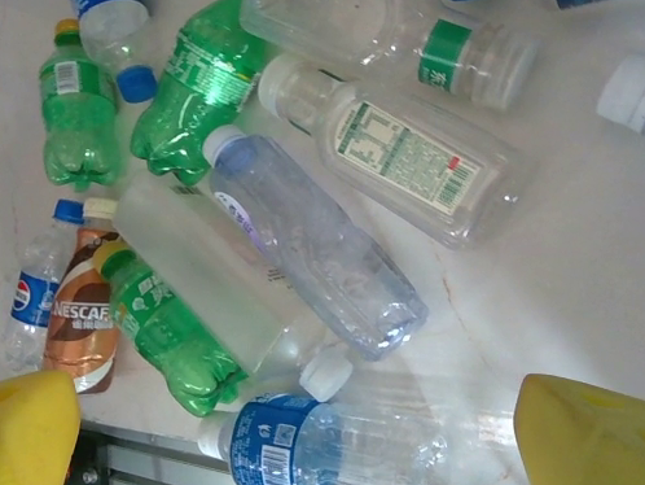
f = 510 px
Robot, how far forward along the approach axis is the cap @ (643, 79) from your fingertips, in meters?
0.143 m forward.
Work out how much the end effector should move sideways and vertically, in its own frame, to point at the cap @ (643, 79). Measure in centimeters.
To center the cap @ (643, 79) on the tool axis, the gripper moves 14.2 cm to the right and 2.9 cm up.
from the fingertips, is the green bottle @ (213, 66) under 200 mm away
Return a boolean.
false
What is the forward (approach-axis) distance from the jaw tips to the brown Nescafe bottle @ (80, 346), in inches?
9.7 in or so.
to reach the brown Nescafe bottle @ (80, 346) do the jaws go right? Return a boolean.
false
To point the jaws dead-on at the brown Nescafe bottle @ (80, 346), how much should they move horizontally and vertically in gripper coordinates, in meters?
It's 0.172 m to the left and 0.205 m down in the gripper's frame.
